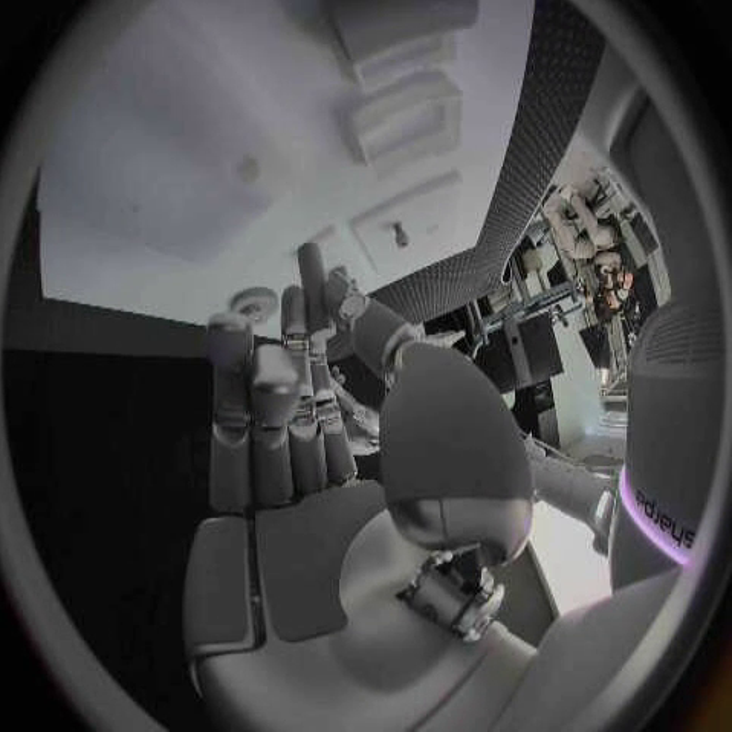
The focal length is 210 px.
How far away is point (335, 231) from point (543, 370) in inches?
51.56

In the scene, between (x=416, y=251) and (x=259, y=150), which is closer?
(x=259, y=150)

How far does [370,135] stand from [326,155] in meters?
0.03

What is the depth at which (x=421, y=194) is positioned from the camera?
0.16 m

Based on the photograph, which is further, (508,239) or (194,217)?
(508,239)

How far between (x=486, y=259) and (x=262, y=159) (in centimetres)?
40.8

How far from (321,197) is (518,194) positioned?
0.25 m

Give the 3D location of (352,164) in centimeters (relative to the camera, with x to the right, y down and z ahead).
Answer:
(-0.9, -11.9, 12.3)

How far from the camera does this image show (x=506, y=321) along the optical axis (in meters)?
1.04

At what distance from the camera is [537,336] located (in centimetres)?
96.5

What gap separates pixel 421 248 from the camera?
25.2cm

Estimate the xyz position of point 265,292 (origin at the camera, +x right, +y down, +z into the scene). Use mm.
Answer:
(-118, -69, 217)

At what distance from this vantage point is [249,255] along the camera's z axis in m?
0.17

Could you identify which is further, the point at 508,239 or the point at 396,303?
the point at 396,303

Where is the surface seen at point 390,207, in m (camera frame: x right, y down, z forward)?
(0.023, -0.117, 0.166)

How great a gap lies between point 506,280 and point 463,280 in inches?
6.34

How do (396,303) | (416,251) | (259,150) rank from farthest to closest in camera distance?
(396,303)
(416,251)
(259,150)

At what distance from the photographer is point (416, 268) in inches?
12.13

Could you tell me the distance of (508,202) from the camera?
205mm

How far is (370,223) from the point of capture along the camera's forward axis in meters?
0.18

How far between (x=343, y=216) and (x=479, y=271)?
36.8 centimetres

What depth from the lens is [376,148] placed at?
0.12 m

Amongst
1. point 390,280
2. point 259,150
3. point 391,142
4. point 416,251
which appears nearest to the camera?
point 259,150
